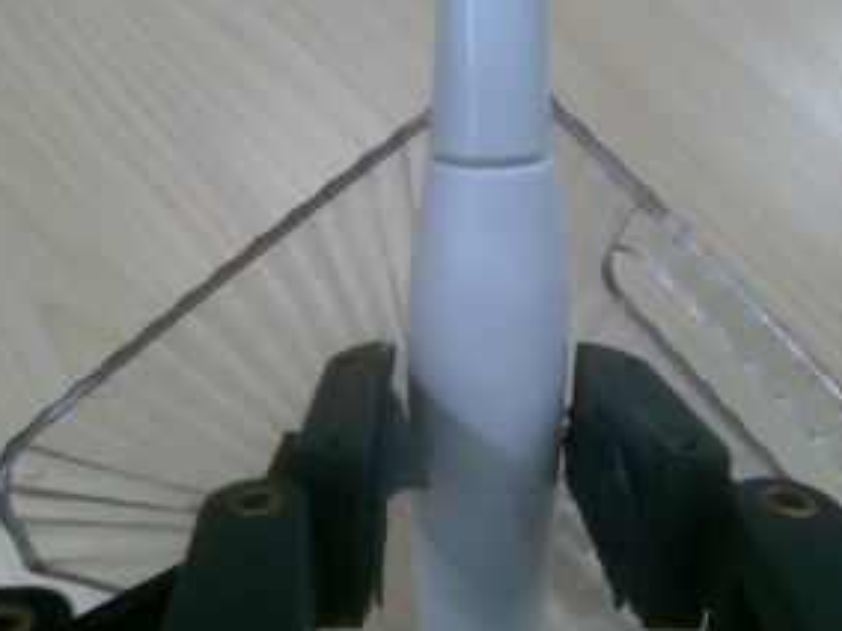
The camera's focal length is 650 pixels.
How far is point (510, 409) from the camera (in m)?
0.09
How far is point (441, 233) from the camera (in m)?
0.08
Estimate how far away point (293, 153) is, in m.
0.22
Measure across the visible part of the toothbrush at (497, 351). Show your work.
Real size ≈ 2.1 cm
Edge pixels: (409, 351), (563, 351)
Apparent size = 563 − 409 = 154 px
